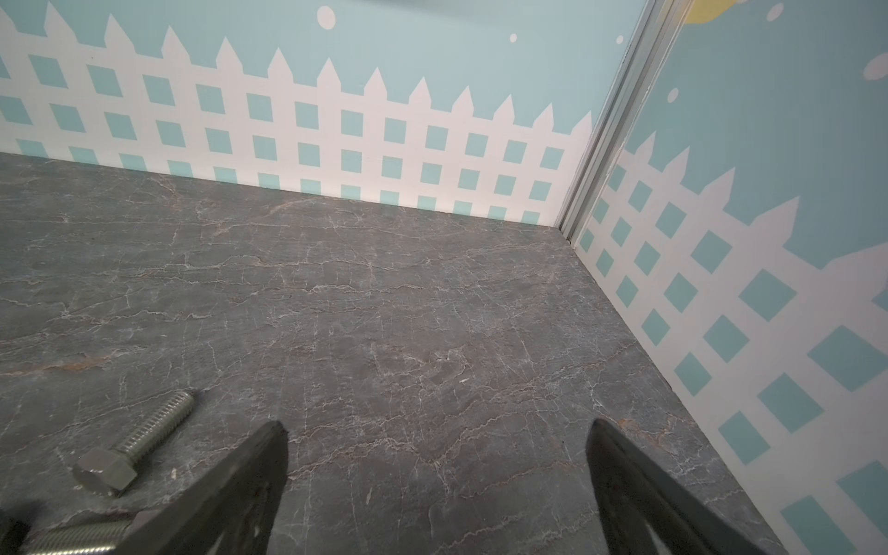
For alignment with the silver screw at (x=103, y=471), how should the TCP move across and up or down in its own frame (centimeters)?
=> left 16.2 cm; down 6.6 cm
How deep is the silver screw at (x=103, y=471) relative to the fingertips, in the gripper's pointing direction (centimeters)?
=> ~3.4 cm
